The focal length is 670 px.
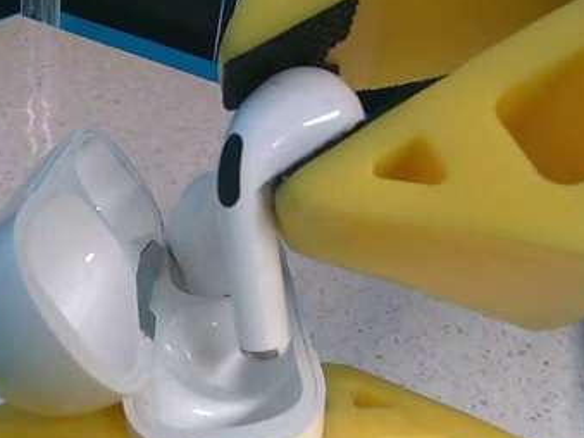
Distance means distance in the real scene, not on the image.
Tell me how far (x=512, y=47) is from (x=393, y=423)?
0.042 m

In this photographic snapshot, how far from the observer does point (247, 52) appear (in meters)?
0.071

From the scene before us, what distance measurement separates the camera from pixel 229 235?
0.236ft

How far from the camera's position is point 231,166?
0.232 ft

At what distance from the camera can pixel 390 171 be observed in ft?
0.215

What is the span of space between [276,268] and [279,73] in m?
0.022

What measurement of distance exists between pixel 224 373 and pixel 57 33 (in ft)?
2.547

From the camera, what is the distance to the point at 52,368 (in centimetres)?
6.2

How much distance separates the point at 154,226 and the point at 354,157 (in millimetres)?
35

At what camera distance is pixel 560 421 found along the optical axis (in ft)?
1.411

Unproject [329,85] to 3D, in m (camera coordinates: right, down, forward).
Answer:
(0.004, -0.015, 0.073)

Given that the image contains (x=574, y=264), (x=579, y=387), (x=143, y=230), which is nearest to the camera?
(x=574, y=264)

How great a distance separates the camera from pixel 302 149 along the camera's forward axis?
0.070m

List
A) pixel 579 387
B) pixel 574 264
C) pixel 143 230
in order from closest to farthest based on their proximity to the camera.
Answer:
pixel 574 264, pixel 143 230, pixel 579 387

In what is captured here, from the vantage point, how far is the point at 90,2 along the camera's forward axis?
2.687ft

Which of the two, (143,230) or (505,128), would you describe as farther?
(143,230)

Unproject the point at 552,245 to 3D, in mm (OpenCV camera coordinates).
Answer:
(22, 2, 60)

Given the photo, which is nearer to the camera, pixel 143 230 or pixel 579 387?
pixel 143 230

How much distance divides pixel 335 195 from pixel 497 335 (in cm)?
44.5

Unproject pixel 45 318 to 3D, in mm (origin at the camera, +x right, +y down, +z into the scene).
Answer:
(-23, 9, 61)

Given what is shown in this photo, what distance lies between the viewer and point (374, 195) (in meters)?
0.064
